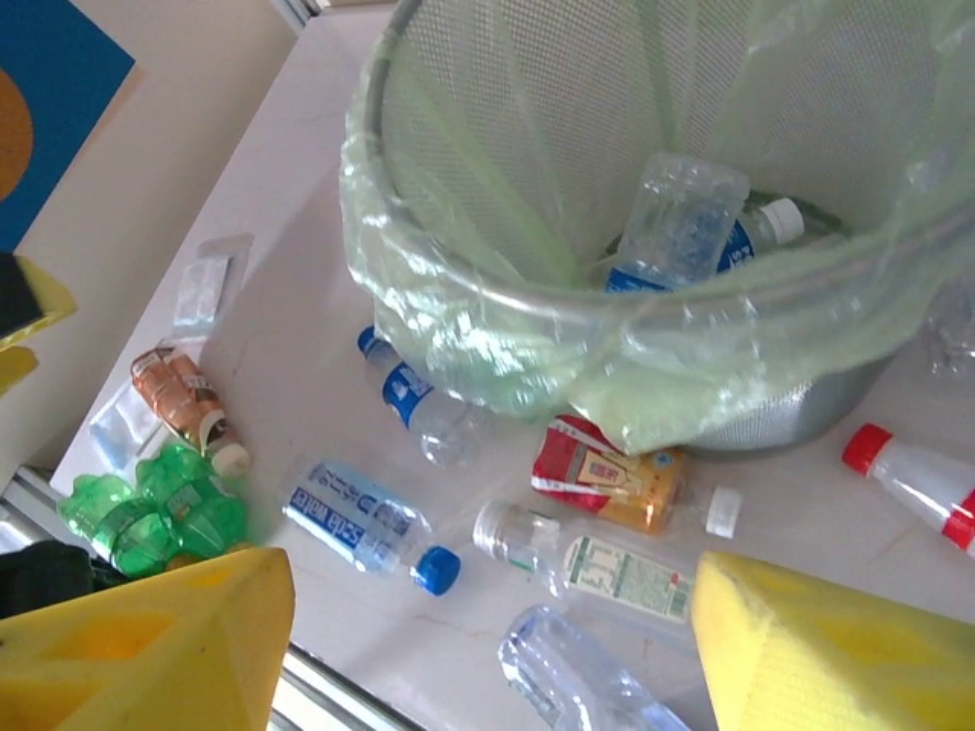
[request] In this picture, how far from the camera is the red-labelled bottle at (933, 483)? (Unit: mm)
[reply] 334 millimeters
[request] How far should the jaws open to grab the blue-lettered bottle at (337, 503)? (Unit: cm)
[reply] 5.9 centimeters
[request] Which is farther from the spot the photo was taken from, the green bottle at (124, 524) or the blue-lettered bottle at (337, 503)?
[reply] The green bottle
